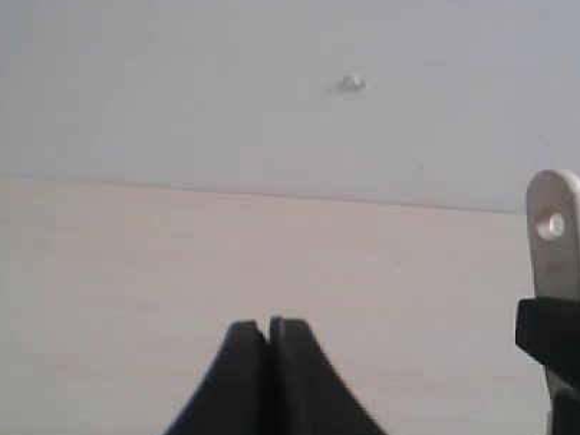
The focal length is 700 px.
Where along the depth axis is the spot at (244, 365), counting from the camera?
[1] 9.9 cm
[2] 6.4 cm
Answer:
[1] 9.9 cm
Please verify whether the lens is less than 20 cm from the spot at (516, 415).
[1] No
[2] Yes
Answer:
[1] No
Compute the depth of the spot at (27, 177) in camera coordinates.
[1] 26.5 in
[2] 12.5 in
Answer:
[1] 26.5 in
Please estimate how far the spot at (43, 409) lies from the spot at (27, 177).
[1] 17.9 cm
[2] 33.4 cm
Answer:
[2] 33.4 cm
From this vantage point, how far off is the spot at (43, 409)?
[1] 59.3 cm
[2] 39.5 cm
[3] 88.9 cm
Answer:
[2] 39.5 cm
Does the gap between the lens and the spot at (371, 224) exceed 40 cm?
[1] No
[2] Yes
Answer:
[2] Yes
